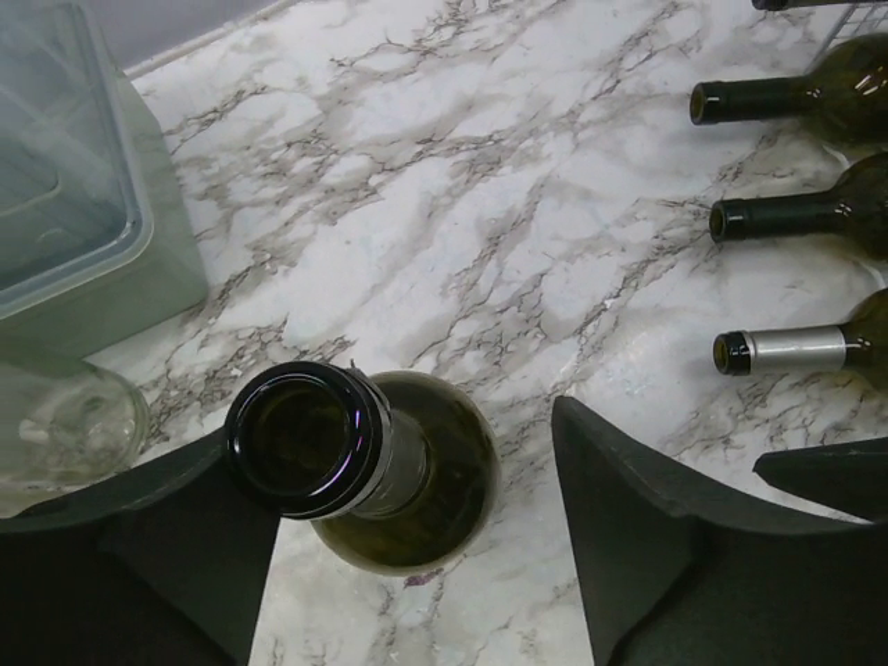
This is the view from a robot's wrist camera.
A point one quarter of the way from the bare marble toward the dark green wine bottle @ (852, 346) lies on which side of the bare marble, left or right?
right
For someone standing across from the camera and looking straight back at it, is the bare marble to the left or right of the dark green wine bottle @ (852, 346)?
right
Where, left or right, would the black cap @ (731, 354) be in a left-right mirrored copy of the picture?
left
